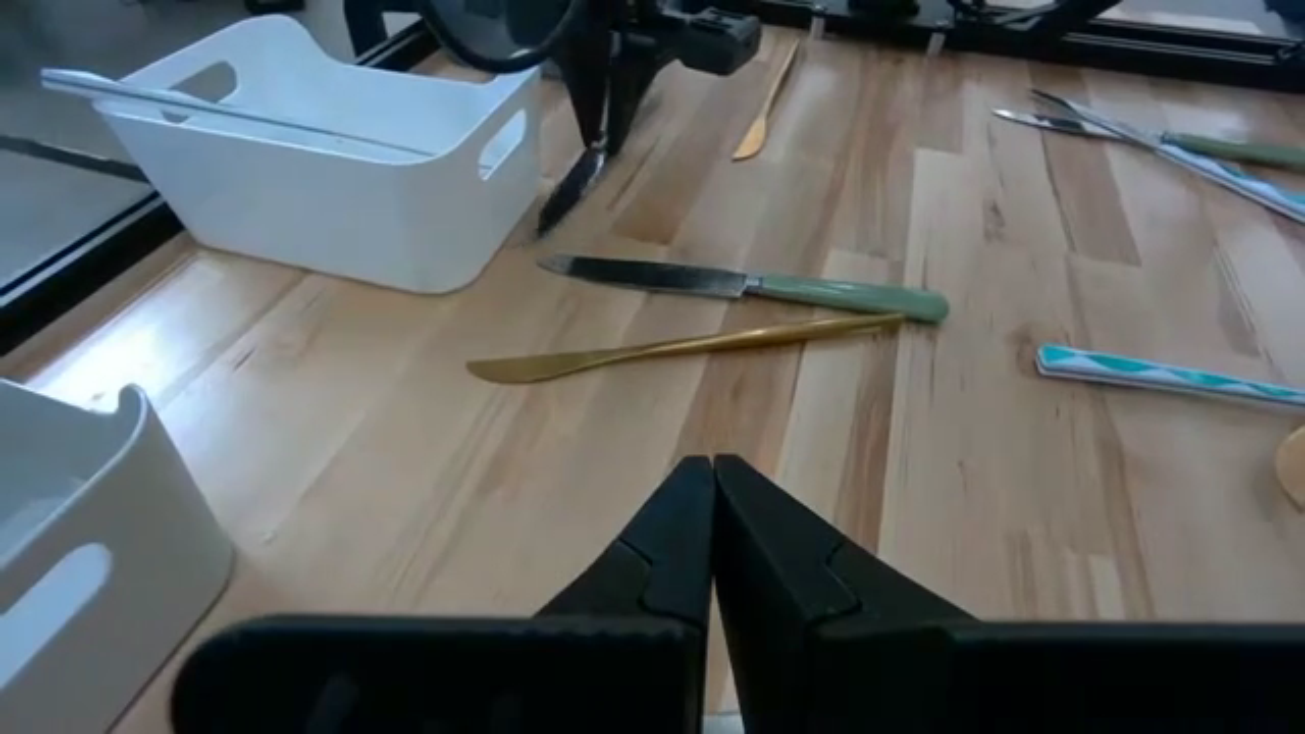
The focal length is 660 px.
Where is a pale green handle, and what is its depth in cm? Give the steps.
Position in the image: (837, 294)
Opposite edges: (762, 282), (946, 309)
Span in the image = √((946 − 762)² + (309 − 282)²) = 186 px
Real span ≈ 9.3 cm
Distance from the camera = focal length × real span / span in the image = 660 × 9.3 / 186 = 33.0 cm
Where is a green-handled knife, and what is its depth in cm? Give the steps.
Position in the image: (633, 274)
Opposite edges: (539, 262), (946, 307)
Span in the image = √((946 − 539)² + (307 − 262)²) = 409 px
Real span ≈ 21.4 cm
Distance from the camera = focal length × real span / span in the image = 660 × 21.4 / 409 = 34.5 cm
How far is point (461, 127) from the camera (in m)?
0.389
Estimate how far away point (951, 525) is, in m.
0.252
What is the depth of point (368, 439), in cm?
27.5
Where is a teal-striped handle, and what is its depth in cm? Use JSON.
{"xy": [1067, 363], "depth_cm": 30.2}
